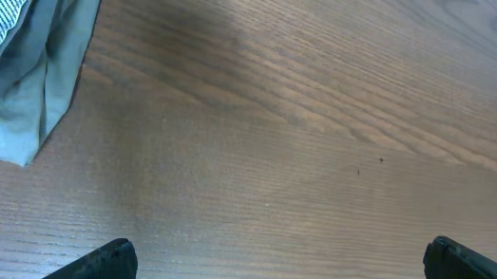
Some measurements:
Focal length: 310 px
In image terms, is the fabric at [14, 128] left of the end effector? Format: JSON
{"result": true}
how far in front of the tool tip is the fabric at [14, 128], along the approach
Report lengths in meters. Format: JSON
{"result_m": 0.108}
